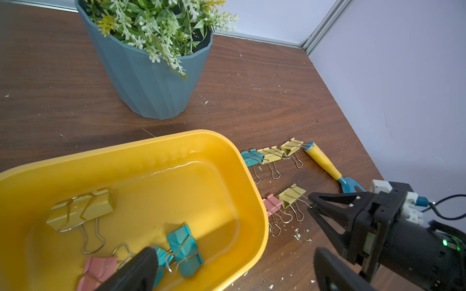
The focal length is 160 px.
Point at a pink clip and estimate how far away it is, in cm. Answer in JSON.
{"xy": [99, 267], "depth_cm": 16.5}
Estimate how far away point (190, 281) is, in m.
0.189
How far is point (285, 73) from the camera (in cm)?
47.1
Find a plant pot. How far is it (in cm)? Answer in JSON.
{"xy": [153, 89], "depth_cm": 19.5}
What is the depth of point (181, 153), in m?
0.224
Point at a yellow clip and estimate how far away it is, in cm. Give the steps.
Location: (83, 208)
Edge pixels: (74, 198), (82, 223)
Size in the image = sqrt((82 - 74)^2 + (223 - 198)^2) = 26 px
Physical size: about 2.9 cm
Distance = focal length * physical size / size in the image = 160 * 2.9 / 26 = 17.8 cm
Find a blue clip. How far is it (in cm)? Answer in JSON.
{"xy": [182, 241], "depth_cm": 20.0}
